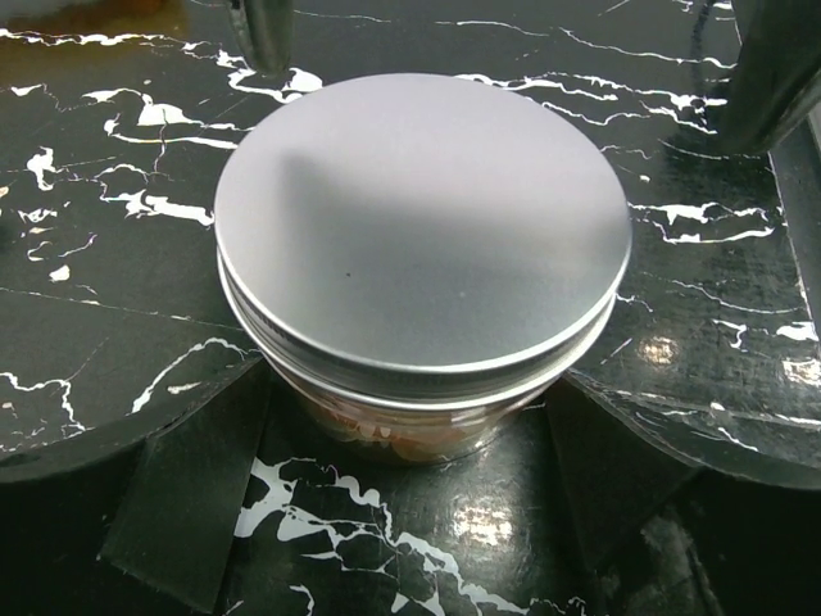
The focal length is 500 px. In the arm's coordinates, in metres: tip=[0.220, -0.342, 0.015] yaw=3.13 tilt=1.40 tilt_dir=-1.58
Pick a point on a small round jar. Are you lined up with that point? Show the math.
Small round jar: at (423, 231)
Where the gripper would land if lowered straight down: (405, 377)
Gap right in the image ≈ 0.003 m
Gap up in the image ≈ 0.001 m
Image right, in the arm's axes = (cos(yaw), sin(yaw)) = (cos(3.13), sin(3.13)) = (-1.000, 0.012)
Image up, in the arm's axes = (-sin(yaw), cos(yaw)) = (-0.012, -1.000)
Move = gap right × image right + gap up × image up = 0.003 × (-1.000, 0.012) + 0.001 × (-0.012, -1.000) = (-0.003, -0.001) m
Target = tip + move = (0.220, -0.342) + (-0.003, -0.001) = (0.217, -0.343) m
Length of the move = √((-0.003)² + (-0.001)²) = 0.003 m
Lined up (within 0.02 m)? 0.003 < 0.02, so yes
